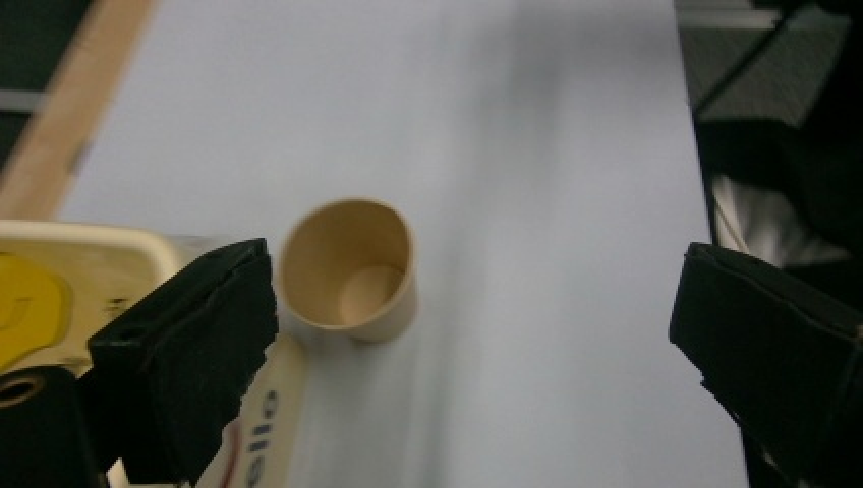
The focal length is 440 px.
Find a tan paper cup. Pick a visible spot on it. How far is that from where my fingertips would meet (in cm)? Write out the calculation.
Where the fingertips would meet: pixel (469, 273), depth ~ 11.4 cm
Tan paper cup: pixel (349, 283), depth ~ 30.8 cm
Forward = object depth - fingertip depth = 30.8 - 11.4 = 19.4 cm
Right of the fingertips ~ -6.7 cm
Down from the fingertips ~ 2.0 cm
Distance = sqrt(forward**2 + right**2 + down**2) = sqrt(19.4**2 + (-6.7)**2 + 2.0**2) = 20.6 cm
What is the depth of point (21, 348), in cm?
23.3
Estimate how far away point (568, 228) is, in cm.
30.9
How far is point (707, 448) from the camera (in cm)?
24.7
